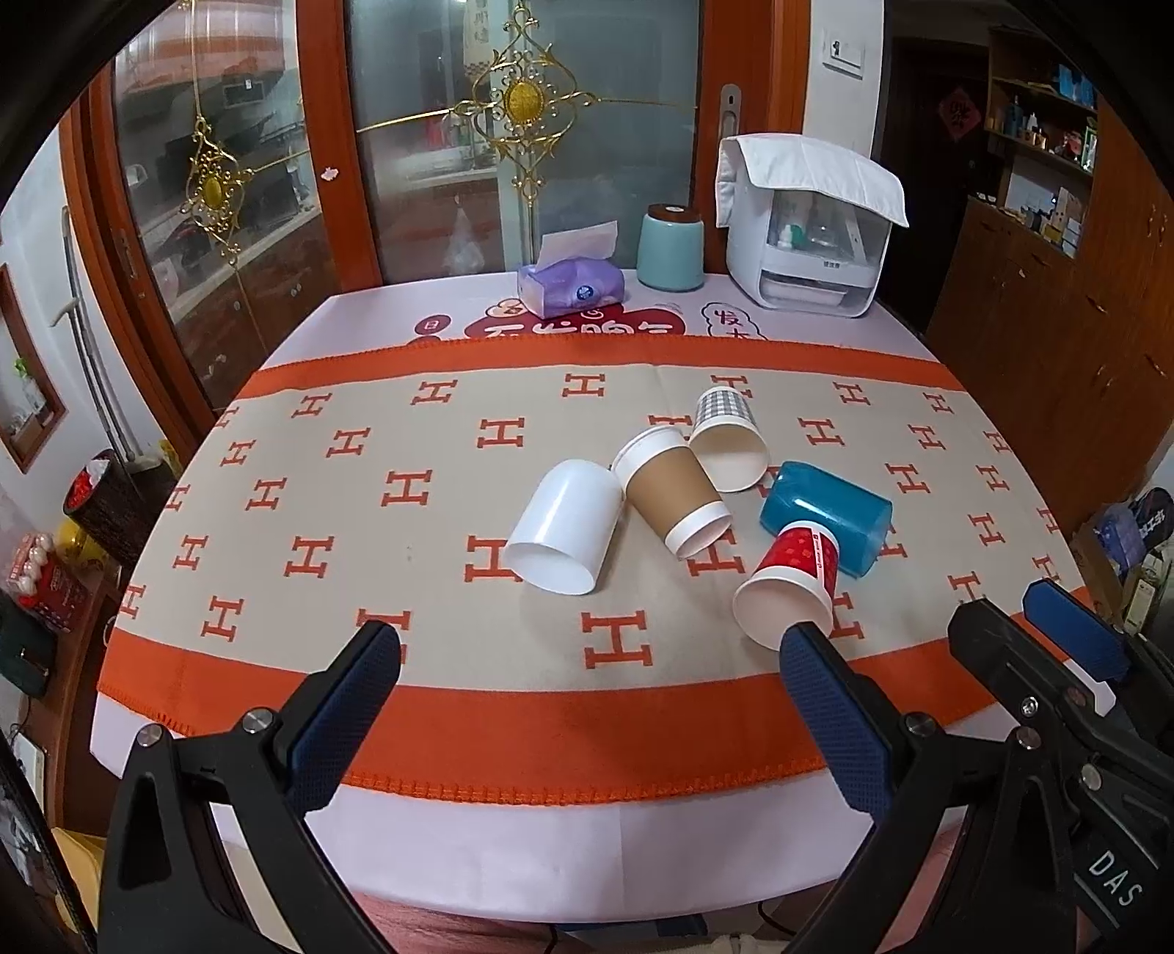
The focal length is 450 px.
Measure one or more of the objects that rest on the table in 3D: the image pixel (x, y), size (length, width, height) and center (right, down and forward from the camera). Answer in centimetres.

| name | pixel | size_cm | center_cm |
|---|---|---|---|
| white plastic cup | [560, 542] | [8.6, 6.7, 5.4] | [-1.2, 3.8, 33.4] |
| brown paper cup | [657, 471] | [8.7, 5.2, 6.9] | [6.3, 2.0, 34.0] |

